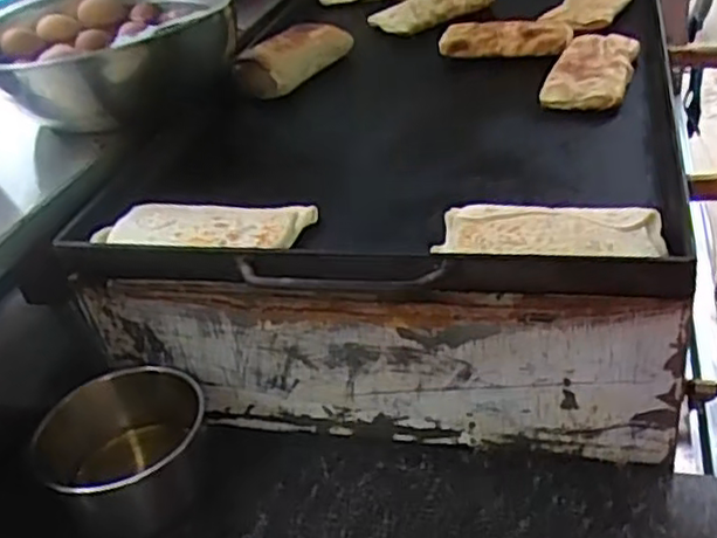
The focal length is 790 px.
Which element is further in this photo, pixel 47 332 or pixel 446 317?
pixel 47 332

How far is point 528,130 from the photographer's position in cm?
74.7

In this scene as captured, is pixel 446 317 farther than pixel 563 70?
No

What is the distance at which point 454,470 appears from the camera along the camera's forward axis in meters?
0.660

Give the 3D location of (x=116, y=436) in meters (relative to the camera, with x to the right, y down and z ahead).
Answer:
(-0.214, 0.148, 0.718)

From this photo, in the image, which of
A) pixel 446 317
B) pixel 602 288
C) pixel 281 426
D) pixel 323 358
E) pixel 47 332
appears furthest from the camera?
pixel 47 332

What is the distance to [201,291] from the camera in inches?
25.20

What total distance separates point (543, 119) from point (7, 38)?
0.552 meters

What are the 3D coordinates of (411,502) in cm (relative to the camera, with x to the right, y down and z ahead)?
(4.3, 18.8, 63.7)

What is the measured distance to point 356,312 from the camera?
2.025 feet

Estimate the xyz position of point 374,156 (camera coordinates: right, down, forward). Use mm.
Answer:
(15, -101, 698)

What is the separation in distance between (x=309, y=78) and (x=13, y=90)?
1.074ft

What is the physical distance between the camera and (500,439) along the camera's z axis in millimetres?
659

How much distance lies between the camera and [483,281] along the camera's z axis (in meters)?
0.564

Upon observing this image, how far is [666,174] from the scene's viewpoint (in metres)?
0.636

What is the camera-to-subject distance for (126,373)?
701 mm

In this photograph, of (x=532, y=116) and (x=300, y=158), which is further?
(x=532, y=116)

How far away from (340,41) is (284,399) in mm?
467

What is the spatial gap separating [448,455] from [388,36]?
560 mm

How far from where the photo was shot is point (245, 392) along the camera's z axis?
2.298 ft

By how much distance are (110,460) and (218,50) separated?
15.39 inches

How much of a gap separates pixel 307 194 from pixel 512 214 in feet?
0.635

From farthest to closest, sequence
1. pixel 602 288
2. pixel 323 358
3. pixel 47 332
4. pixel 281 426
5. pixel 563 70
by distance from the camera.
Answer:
1. pixel 47 332
2. pixel 563 70
3. pixel 281 426
4. pixel 323 358
5. pixel 602 288
